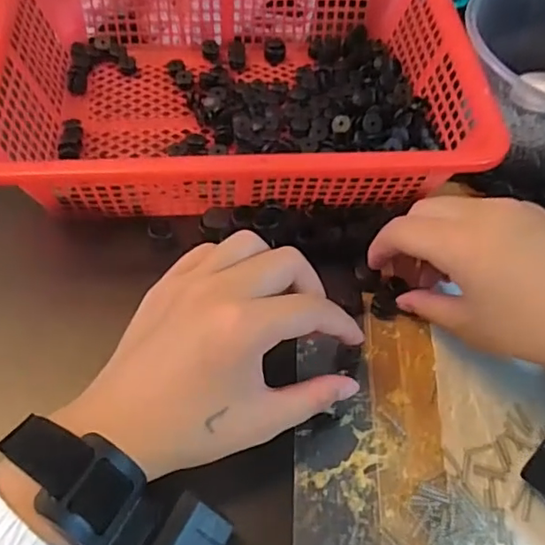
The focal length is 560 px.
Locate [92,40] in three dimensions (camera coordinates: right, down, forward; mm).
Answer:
(-139, -178, 441)

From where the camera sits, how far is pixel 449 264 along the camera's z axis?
0.896ft

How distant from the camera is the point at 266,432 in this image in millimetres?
252

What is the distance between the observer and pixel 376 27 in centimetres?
45.5

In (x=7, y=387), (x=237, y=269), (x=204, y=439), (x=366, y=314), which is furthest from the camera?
(x=366, y=314)

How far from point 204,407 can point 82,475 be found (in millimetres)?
56

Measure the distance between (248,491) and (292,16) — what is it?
1.179ft

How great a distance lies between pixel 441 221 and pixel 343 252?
8.2 centimetres

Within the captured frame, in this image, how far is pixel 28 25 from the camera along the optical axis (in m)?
0.384

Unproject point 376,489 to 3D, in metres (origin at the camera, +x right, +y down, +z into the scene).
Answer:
(0.053, 0.111, 0.277)

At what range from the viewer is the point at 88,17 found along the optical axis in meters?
0.436

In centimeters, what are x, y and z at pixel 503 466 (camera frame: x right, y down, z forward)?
(12.0, 10.2, 28.7)

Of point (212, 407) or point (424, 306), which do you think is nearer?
point (212, 407)

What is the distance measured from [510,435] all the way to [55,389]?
0.820 ft

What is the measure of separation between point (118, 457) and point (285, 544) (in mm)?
102

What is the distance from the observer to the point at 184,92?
42.5cm

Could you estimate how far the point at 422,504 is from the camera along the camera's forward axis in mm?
272

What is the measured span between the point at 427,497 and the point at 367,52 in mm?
335

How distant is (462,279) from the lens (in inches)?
10.57

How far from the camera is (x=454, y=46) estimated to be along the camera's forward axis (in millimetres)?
369

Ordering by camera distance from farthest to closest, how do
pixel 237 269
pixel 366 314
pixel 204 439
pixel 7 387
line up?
pixel 366 314
pixel 7 387
pixel 237 269
pixel 204 439

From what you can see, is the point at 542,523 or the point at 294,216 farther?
the point at 294,216

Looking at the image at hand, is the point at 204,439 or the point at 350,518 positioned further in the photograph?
the point at 350,518
